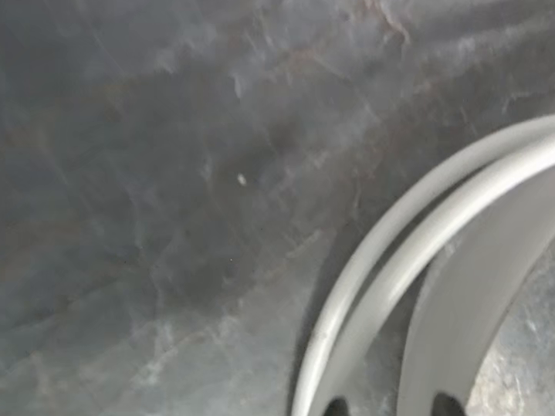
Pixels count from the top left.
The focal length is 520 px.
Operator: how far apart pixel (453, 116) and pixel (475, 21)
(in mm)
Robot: approximately 28 millimetres
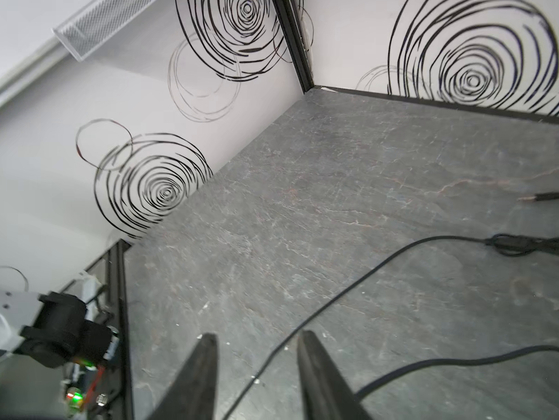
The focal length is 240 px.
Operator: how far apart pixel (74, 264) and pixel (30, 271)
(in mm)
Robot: approximately 94 millimetres
